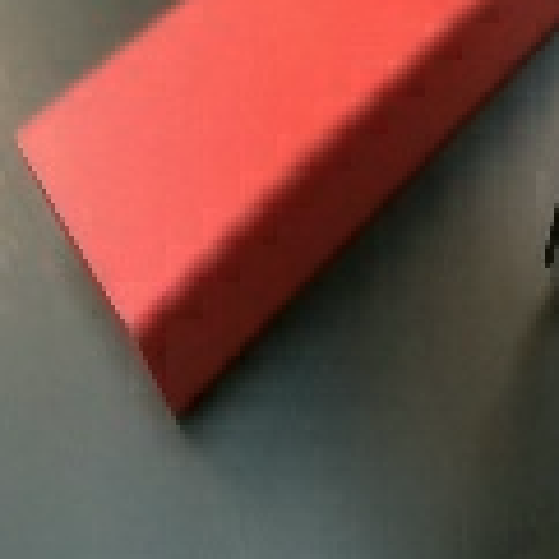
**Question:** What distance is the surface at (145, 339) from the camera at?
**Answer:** 110 mm.

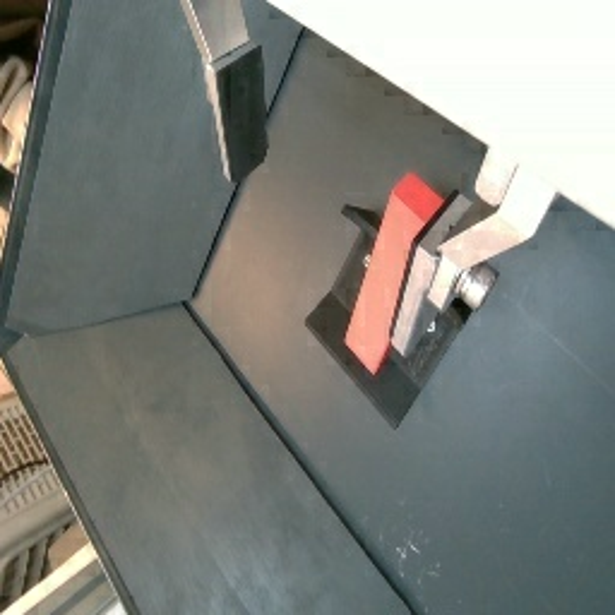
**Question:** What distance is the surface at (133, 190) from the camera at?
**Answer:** 436 mm.

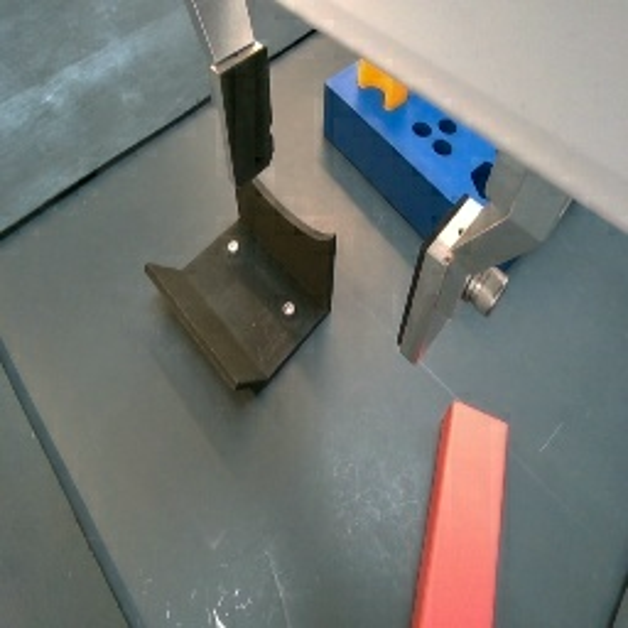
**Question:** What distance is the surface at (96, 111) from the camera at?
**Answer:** 410 mm.

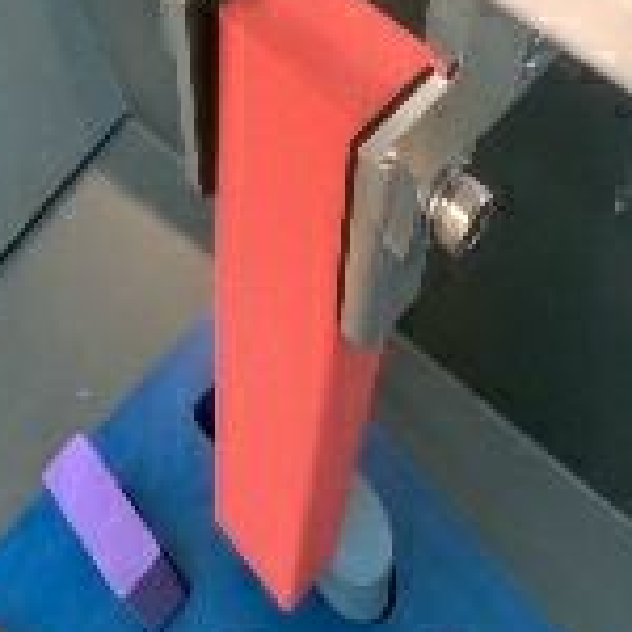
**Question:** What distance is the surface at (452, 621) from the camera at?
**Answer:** 274 mm.

